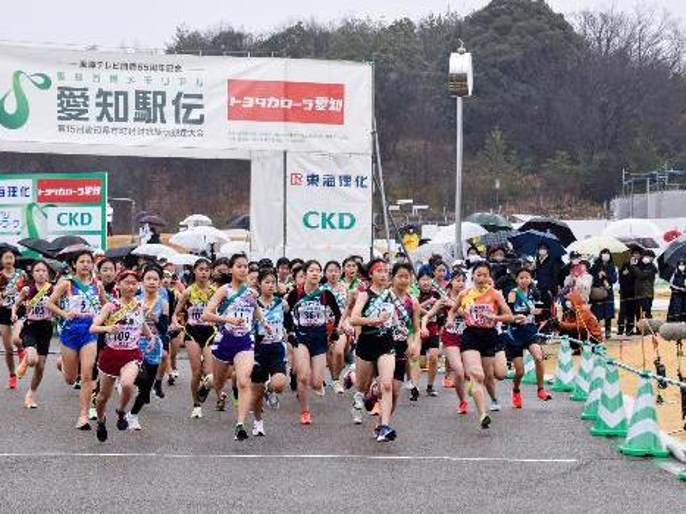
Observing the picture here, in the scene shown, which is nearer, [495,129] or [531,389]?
[531,389]

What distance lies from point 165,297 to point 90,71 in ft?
30.1

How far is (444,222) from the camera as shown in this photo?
6089 centimetres

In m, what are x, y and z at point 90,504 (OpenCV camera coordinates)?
(-1.76, 1.73, 9.89)

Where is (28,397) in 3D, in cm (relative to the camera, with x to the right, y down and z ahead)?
(-383, 171, 1726)

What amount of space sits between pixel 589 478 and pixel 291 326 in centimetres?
585

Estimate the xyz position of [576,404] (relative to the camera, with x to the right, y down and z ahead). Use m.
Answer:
(3.02, 1.91, 18.45)

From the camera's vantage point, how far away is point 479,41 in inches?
2950

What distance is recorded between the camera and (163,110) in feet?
85.7

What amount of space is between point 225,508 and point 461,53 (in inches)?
702

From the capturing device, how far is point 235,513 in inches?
377

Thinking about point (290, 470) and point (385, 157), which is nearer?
point (290, 470)

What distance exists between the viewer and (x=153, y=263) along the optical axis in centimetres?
1658

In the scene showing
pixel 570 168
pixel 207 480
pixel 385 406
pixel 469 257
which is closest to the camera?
pixel 207 480

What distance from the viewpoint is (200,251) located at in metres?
38.8

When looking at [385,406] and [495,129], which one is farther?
[495,129]

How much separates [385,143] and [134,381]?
62.5 metres

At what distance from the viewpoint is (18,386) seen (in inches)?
791

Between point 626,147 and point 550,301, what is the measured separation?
4751 centimetres

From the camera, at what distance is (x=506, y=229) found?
126 ft

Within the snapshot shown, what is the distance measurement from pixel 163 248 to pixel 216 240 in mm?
7045

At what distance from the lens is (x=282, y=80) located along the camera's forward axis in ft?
88.7

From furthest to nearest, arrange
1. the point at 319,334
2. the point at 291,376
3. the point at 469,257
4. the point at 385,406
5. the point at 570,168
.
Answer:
1. the point at 570,168
2. the point at 469,257
3. the point at 291,376
4. the point at 319,334
5. the point at 385,406
